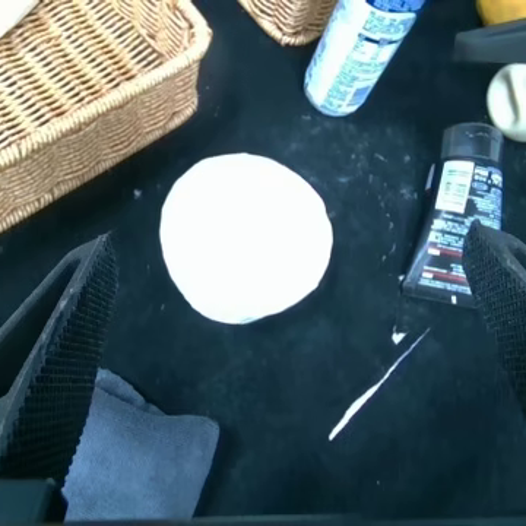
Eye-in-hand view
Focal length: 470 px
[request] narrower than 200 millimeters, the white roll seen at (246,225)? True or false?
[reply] true
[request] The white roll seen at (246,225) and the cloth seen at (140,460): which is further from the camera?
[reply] Depth comparison of the white roll seen at (246,225) and the cloth seen at (140,460): the farther is the white roll.
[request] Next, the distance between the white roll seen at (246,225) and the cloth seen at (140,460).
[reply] From the white roll seen at (246,225) to the cloth seen at (140,460) it is 13.9 centimeters.
